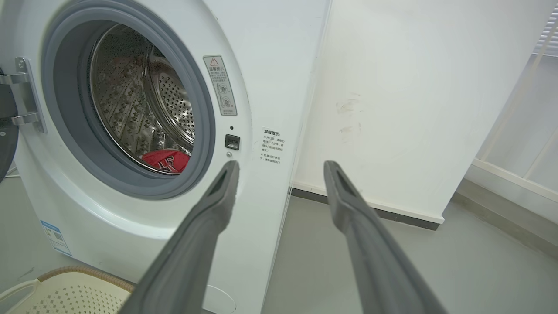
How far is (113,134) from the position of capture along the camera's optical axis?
510 mm

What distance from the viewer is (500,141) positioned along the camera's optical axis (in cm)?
119.4

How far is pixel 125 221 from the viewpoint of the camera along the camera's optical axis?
461 mm

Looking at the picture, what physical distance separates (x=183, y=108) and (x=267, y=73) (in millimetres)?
603

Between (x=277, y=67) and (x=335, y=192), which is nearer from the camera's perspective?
(x=335, y=192)

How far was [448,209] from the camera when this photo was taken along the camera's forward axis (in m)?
1.147

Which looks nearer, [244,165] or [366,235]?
[366,235]

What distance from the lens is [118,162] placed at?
1.561ft

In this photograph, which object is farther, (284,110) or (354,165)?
(354,165)

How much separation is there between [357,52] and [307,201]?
66.4 cm

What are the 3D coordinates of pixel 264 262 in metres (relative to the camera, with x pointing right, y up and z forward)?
(-0.026, -0.205, 0.406)

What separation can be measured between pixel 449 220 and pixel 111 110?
1480 millimetres

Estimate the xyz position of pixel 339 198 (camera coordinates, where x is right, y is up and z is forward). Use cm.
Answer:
(2.6, -1.8, 9.0)

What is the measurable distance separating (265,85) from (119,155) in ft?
1.399

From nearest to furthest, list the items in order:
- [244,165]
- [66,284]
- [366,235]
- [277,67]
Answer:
[366,235]
[277,67]
[244,165]
[66,284]

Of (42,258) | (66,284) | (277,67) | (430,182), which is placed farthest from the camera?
(430,182)

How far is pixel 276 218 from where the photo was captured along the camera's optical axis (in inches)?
13.95

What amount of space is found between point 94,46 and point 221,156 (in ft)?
1.120

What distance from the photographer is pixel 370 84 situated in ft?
2.628

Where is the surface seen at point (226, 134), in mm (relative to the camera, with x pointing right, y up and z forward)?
(-78, 31, 329)

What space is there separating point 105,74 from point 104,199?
1.166 ft

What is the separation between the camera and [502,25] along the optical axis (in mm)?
637

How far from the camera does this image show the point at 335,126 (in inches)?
35.09
